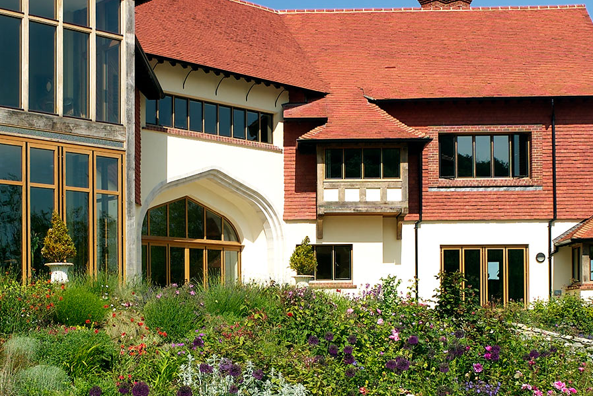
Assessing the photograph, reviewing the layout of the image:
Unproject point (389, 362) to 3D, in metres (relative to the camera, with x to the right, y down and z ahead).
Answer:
(1.05, 1.87, 10.55)

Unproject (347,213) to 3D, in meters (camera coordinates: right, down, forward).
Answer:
(1.18, 0.36, 21.82)

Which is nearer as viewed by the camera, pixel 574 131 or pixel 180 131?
pixel 180 131

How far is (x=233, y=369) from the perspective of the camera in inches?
379

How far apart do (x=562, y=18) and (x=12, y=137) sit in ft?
57.6

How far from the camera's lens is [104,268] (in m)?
15.0

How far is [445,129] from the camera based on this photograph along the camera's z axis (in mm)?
23563

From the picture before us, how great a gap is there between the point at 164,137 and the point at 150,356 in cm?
983

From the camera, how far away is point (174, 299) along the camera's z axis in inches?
493

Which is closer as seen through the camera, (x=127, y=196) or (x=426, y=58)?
(x=127, y=196)

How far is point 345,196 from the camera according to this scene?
71.7ft

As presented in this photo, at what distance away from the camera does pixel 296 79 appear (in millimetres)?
22419

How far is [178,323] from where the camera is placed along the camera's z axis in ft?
39.1

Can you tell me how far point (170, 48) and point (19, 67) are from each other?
19.2ft

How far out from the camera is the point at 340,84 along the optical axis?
23507 mm

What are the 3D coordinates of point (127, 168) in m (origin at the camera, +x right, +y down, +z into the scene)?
(-2.89, -0.51, 15.50)

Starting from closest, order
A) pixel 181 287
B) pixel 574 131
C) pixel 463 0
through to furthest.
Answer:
pixel 181 287 → pixel 574 131 → pixel 463 0

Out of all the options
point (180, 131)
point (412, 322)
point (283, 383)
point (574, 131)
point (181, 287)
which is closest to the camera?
point (283, 383)

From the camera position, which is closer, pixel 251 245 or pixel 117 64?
pixel 117 64

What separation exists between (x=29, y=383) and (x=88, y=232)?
584cm

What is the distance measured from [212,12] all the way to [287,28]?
3.21m

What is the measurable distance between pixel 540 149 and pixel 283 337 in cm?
1396

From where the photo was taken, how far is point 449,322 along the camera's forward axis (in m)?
12.2
